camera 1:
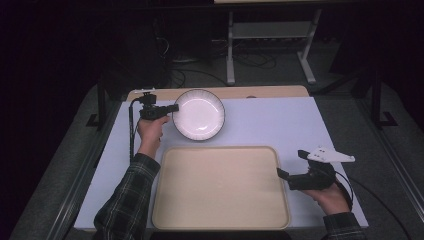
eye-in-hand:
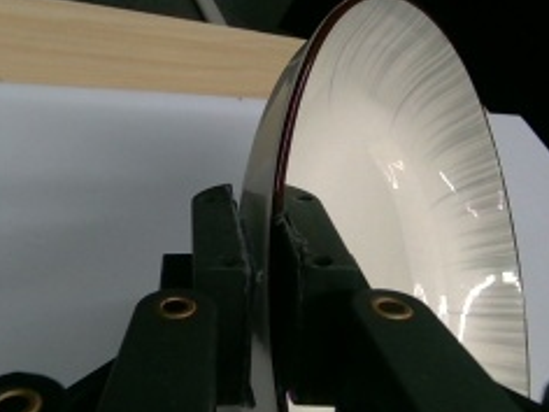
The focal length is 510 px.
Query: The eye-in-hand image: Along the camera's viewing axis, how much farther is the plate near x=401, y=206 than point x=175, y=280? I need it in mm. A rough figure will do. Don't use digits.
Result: one hundred twenty-three millimetres
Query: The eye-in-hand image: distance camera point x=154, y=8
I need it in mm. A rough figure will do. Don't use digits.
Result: one thousand six hundred twenty-one millimetres
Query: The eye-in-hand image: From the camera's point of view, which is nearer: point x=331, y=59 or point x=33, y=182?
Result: point x=331, y=59
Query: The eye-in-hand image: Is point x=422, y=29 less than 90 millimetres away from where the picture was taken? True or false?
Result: false
